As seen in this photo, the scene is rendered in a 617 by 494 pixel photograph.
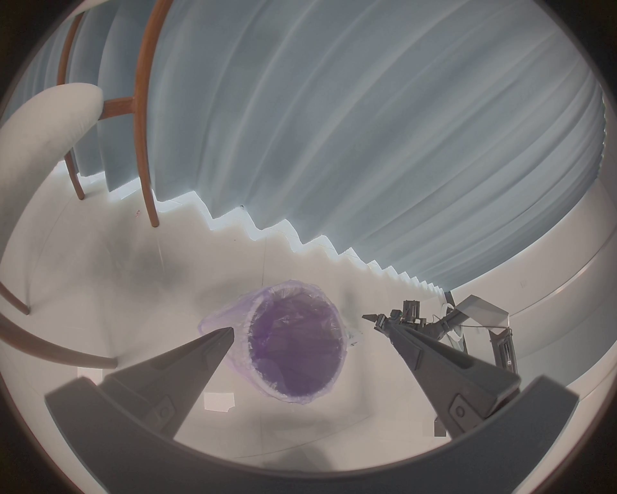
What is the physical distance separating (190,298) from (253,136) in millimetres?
468

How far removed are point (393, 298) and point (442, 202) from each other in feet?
2.164

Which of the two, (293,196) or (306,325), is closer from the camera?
(306,325)

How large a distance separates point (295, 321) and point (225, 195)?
43.0 centimetres

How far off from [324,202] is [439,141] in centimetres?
46.3

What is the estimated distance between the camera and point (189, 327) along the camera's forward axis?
1.178 feet

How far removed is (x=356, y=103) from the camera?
10.95 inches

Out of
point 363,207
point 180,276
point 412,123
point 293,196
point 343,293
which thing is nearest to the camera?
point 412,123

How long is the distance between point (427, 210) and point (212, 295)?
88.0 centimetres

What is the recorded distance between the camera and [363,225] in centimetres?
69.9

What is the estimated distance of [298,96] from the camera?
1.070 feet

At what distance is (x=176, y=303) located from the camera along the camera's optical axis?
1.207 ft

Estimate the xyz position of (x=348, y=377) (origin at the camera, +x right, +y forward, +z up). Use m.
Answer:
(0.156, 0.536, -0.508)

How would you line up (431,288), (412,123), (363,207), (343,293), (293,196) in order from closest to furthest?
1. (412,123)
2. (293,196)
3. (363,207)
4. (343,293)
5. (431,288)

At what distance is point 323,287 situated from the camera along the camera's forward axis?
70.7 cm

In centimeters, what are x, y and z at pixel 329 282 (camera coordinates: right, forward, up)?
(9.2, 73.7, -15.8)

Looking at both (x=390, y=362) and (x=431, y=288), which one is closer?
(x=390, y=362)

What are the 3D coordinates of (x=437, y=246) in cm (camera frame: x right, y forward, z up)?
(79.4, 87.0, 0.4)

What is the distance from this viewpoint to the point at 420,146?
1.141ft

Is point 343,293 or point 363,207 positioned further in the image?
point 343,293

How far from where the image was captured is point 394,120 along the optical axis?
0.359 metres

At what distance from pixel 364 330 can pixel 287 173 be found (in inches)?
28.59

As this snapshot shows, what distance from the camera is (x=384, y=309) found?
34.02 inches
